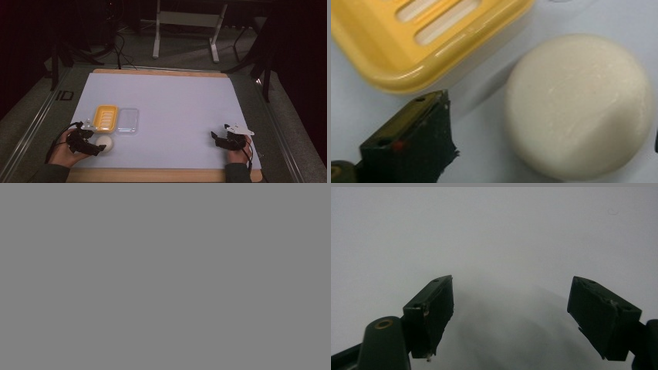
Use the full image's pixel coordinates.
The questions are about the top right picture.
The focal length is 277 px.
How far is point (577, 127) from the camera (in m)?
0.111
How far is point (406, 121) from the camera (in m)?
0.077
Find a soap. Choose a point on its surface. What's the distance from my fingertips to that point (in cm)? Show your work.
Where the fingertips would meet: at (553, 117), depth: about 11.4 cm
Soap: at (578, 104), depth: about 11.3 cm
Ahead = object depth - fingertip depth = 11.3 - 11.4 = -0.1 cm
Right of the fingertips: about 1.0 cm
Down from the fingertips: about -0.5 cm
Total distance = sqrt(ahead^2 + right^2 + down^2) = sqrt((-0.1)^2 + 1.0^2 + (-0.5)^2) = 1.1 cm
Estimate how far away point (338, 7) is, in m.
0.132
